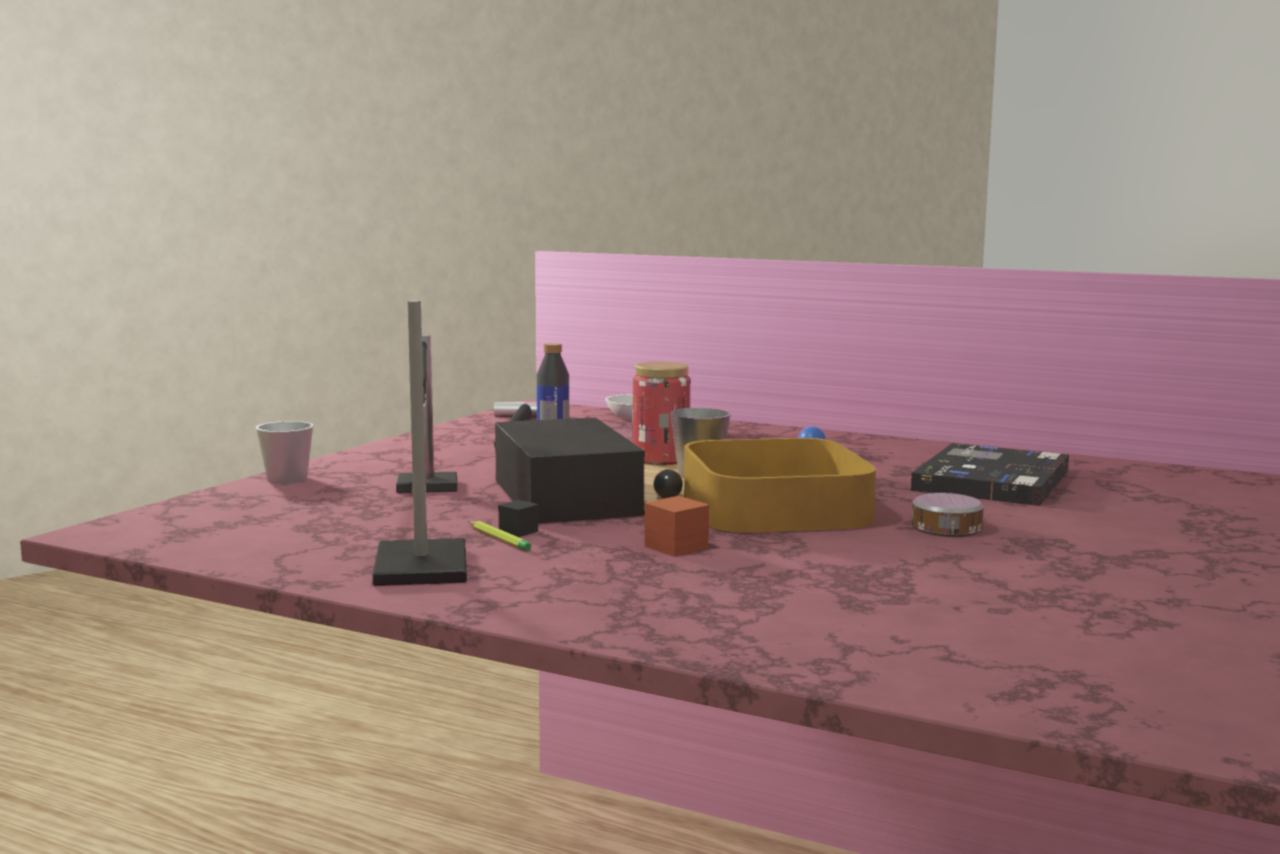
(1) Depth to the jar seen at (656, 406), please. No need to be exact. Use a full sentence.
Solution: The camera depth at the jar seen at (656, 406) is 186 centimeters.
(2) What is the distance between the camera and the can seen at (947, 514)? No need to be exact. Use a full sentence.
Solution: The distance from the camera to the can seen at (947, 514) is 151 centimeters.
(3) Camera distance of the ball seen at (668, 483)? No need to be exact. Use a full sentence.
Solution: The depth of the ball seen at (668, 483) is 166 centimeters.
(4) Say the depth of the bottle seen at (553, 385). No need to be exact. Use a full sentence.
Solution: The bottle seen at (553, 385) lies at roughly 200 centimeters from the camera.
